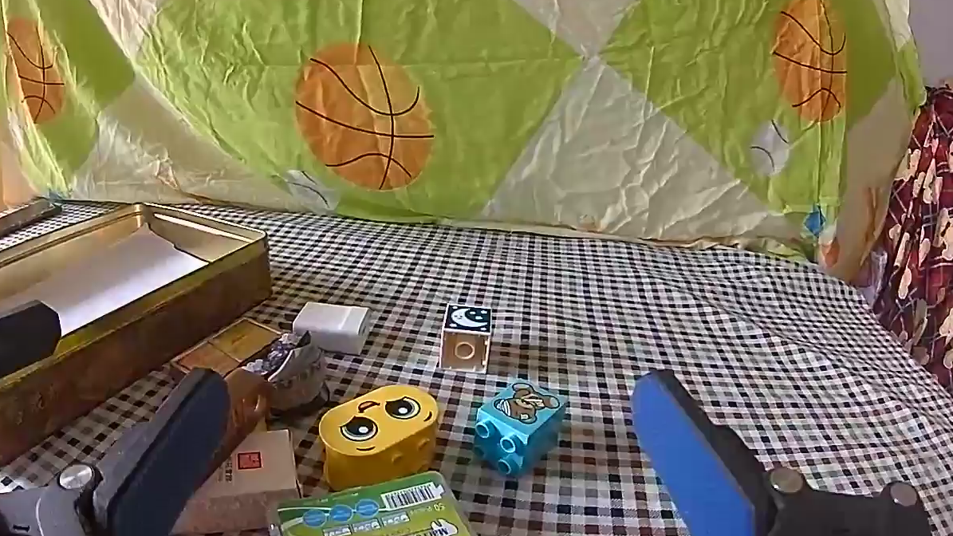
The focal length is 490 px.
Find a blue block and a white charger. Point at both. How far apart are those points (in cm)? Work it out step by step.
Blue block: pixel (518, 425), depth ≈ 22.1 cm
White charger: pixel (336, 328), depth ≈ 31.8 cm
Gap in the image plane ≈ 10.8 cm
Depth gap = 31.8 - 22.1 = 9.7 cm
Straight-line distance = √(gap in the image plane² + depth gap²) = √(10.8² + 9.7²) = 14.5 cm
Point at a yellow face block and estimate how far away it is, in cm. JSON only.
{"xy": [381, 435], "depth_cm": 21.0}
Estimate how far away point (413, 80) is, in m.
0.497
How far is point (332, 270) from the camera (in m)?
0.450
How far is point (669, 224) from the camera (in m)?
0.523
